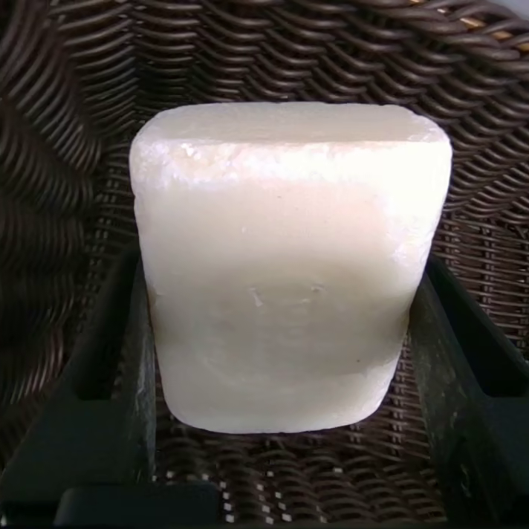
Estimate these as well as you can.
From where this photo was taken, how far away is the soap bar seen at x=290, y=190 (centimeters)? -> 9.5 cm
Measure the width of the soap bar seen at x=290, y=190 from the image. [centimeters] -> 6.2 cm
